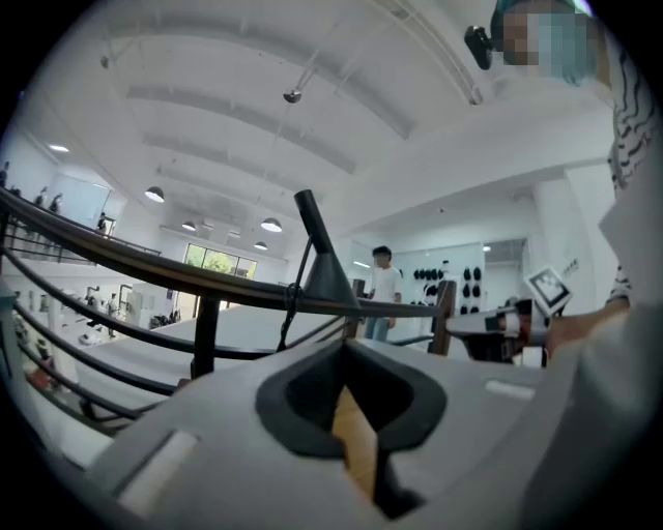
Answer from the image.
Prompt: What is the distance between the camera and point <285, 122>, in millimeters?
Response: 2459 millimeters

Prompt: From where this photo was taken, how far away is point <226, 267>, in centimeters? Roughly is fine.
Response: 623 centimeters

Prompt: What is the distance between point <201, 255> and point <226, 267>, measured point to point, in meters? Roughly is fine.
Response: 1.27 meters

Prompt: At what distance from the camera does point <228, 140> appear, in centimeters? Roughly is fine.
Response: 274 centimeters

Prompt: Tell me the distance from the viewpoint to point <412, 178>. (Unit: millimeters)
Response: 2030 millimeters

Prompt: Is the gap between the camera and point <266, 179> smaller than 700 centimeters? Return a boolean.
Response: true

